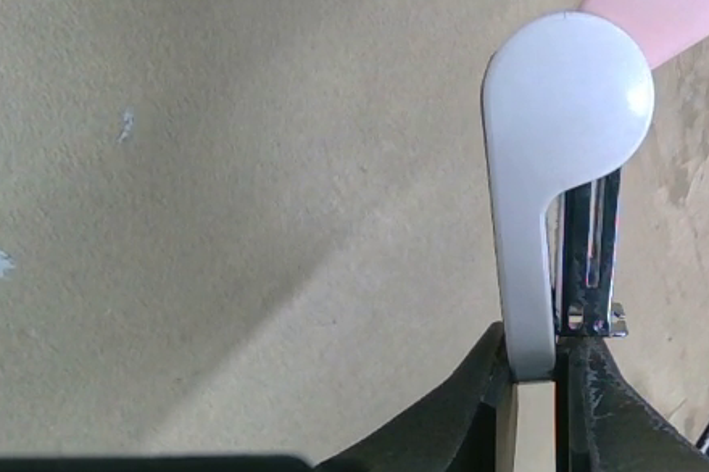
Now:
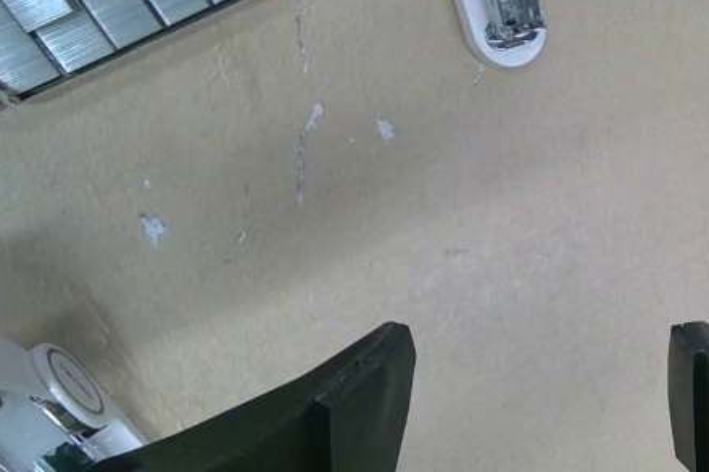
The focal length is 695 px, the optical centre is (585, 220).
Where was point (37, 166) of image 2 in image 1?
out of view
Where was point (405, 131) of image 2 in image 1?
[30, 250]
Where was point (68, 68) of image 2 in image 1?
out of view
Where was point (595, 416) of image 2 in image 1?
hidden
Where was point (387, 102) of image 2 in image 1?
out of view
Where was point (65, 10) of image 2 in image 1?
out of view
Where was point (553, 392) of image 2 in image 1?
out of view
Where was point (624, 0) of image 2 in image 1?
out of view
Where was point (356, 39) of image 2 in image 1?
out of view
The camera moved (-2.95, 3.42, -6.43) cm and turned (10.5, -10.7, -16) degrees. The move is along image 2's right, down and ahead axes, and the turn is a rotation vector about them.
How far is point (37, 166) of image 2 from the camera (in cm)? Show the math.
Match in image 1: out of view, so can't triangulate
Depth: about 17.7 cm
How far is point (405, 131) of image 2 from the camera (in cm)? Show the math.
Match in image 1: (30, 250)
Lens distortion: too large to triangulate
Depth: about 22.4 cm
